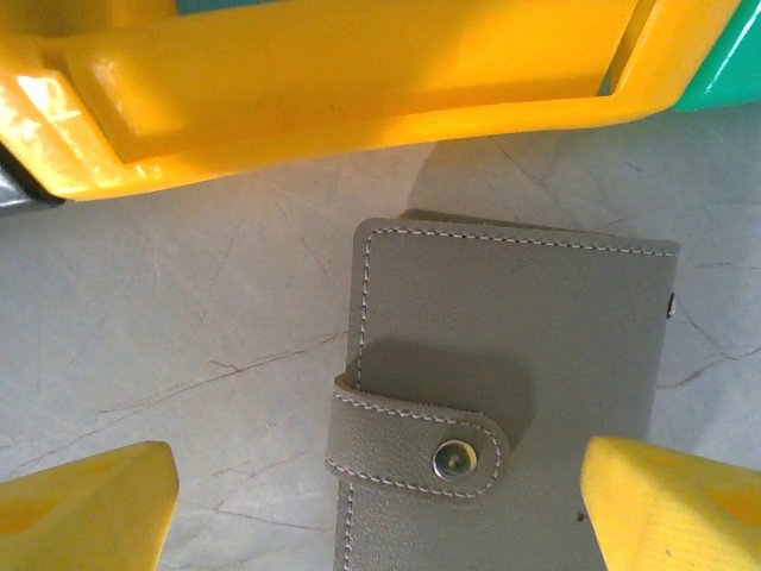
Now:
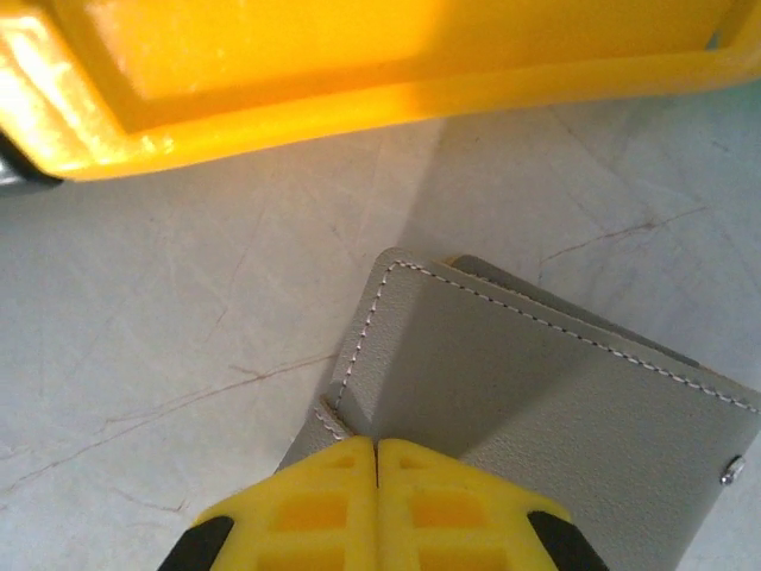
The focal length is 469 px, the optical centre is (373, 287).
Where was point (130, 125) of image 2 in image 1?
[125, 157]
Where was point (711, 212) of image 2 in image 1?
[629, 223]
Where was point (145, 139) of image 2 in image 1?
[138, 168]
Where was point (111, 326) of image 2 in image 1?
[103, 327]
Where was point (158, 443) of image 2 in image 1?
[146, 431]
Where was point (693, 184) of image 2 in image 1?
[613, 200]
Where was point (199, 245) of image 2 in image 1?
[182, 254]
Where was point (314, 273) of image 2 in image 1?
[285, 278]
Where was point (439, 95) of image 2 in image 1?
[381, 132]
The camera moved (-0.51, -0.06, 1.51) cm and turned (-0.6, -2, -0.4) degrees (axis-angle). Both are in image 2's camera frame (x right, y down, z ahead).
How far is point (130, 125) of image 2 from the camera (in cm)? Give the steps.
Match in image 1: (125, 157)
Lens distortion: small
With the camera's turn undone = (125, 157) rotated by (0.6, 2, 0.4) degrees = (146, 152)
Shift in y = 152 - 125 = 27 px
Pixels from centre = 152 - 287 = -135 px
Depth = (focal length * move down - pixels from centre * move ahead) / shift = (469 * (-0.06) - (-135) * 1.51) / 27 = (-28.14 - (-203.85)) / 27 = 175.71 / 27 = 6.5 cm
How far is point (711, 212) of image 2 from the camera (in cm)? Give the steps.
Match in image 1: (629, 223)
Lens distortion: small
With the camera's turn undone = (629, 223) rotated by (0.6, 2, 0.4) degrees = (652, 219)
Shift in x = 652 - 711 = -59 px
Pixels from centre = 652 - 373 = 279 px
Depth = (focal length * move right - pixels from centre * move ahead) / shift = (469 * (-0.51) - 279 * 1.51) / (-59) = (-239.19 - 421.29) / (-59) = -660.48 / (-59) = 11.2 cm
